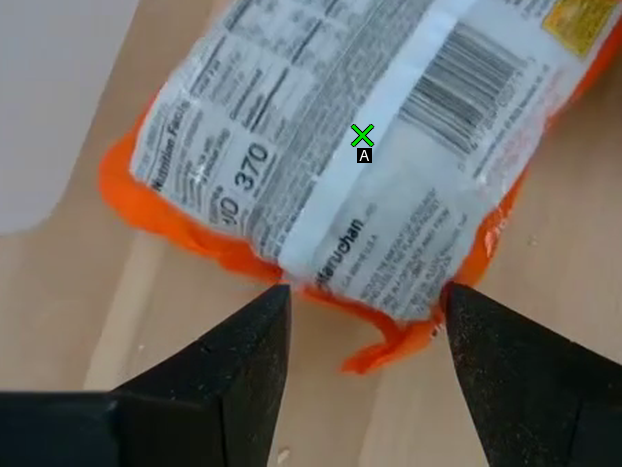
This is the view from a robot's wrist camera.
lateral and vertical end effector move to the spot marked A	0 cm left, then 4 cm up.
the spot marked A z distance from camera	11 cm.
